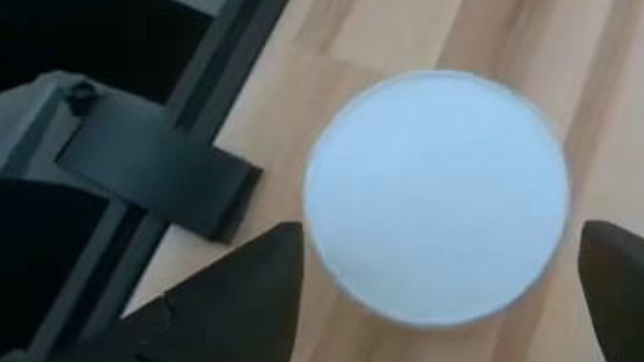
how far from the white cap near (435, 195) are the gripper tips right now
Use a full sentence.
Right now, the white cap near (435, 195) is 0.4 inches from the gripper tips.

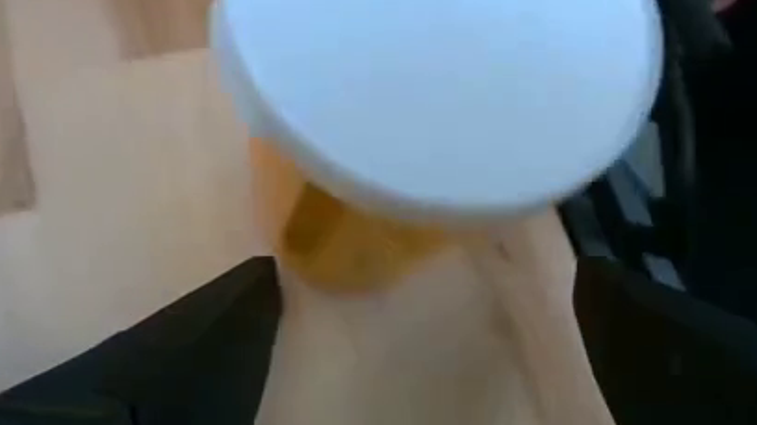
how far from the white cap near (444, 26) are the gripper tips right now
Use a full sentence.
Right now, the white cap near (444, 26) is 2.3 inches from the gripper tips.

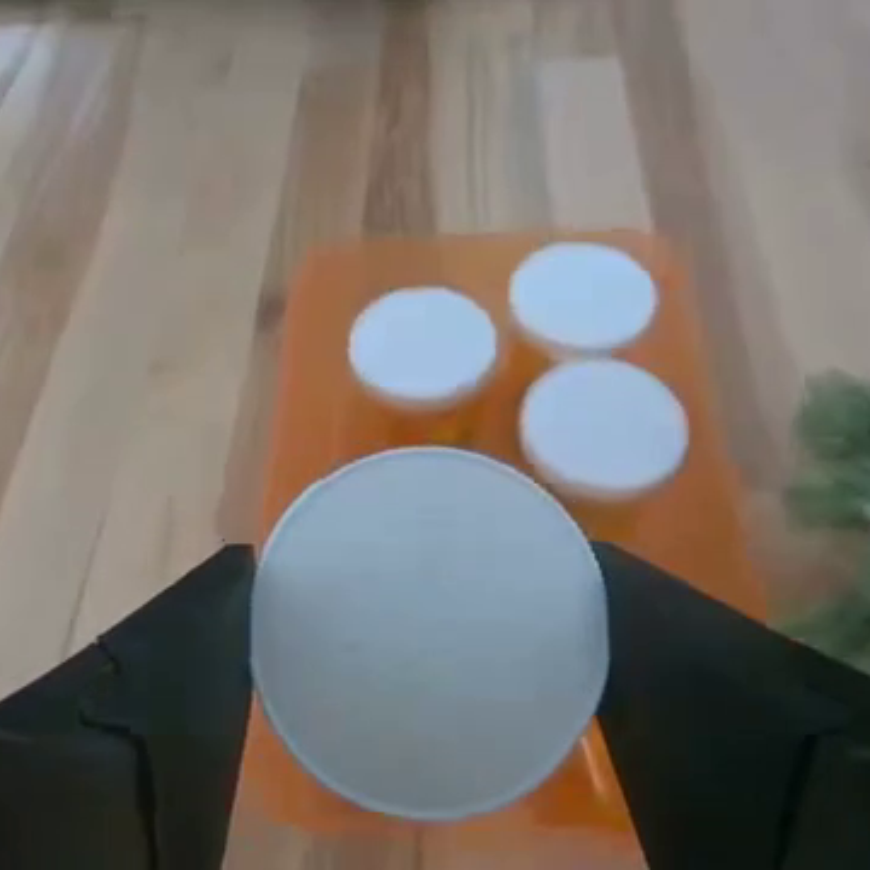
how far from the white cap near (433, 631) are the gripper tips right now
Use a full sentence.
Right now, the white cap near (433, 631) is 0.6 inches from the gripper tips.

